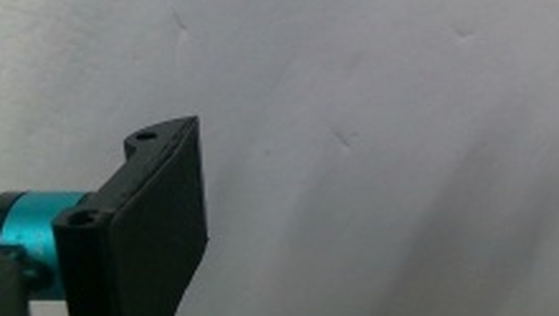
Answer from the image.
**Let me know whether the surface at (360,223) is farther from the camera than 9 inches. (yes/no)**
No.

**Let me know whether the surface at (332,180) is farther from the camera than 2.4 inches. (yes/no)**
Yes.

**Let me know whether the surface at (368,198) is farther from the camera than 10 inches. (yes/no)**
No.

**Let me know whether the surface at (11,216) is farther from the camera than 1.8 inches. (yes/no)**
Yes.

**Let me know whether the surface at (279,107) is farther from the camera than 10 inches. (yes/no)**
No.

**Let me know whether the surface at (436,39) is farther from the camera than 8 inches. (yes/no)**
No.

